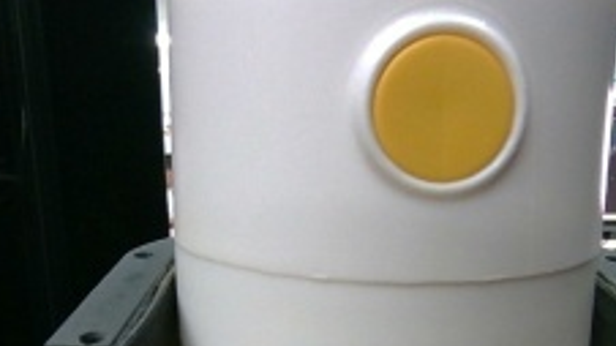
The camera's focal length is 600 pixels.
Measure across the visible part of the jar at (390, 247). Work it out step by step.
Actual size: about 5.5 cm
Edge pixels: (175, 247), (598, 247)
Apparent size = 598 - 175 = 423 px
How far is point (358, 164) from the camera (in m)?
0.064
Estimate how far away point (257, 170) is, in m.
0.067
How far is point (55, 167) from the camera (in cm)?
133.0
